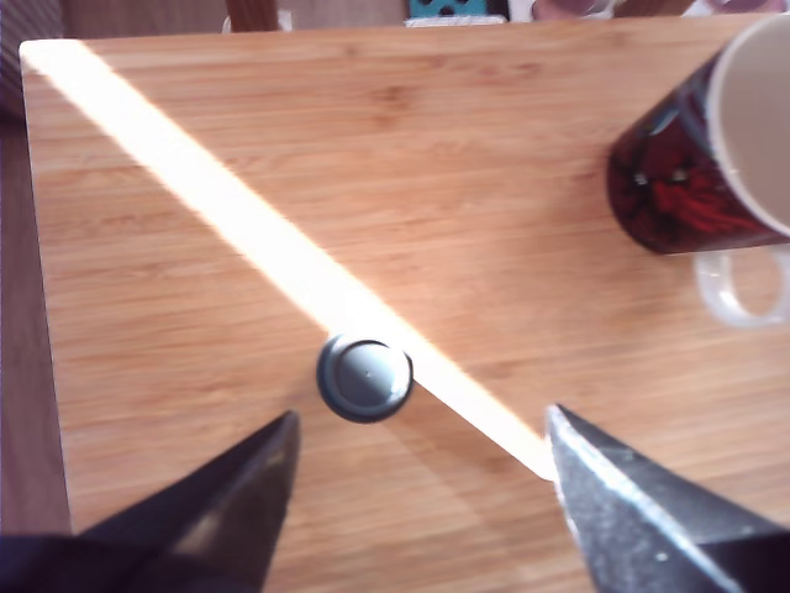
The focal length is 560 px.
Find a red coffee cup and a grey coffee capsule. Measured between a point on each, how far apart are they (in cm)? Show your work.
Red coffee cup: at (704, 148), depth: about 19.7 cm
Grey coffee capsule: at (364, 378), depth: about 20.1 cm
Gap in the image plane: about 14.4 cm
Depth gap = 20.1 - 19.7 = 0.4 cm
Straight-line distance = sqrt(gap in the image plane^2 + depth gap^2) = sqrt(14.4^2 + 0.4^2) = 14.4 cm
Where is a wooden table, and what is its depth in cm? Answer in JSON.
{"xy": [494, 185], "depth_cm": 25.8}
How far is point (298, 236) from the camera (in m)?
0.241
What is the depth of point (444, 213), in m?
0.253
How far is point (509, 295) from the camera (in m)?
0.256
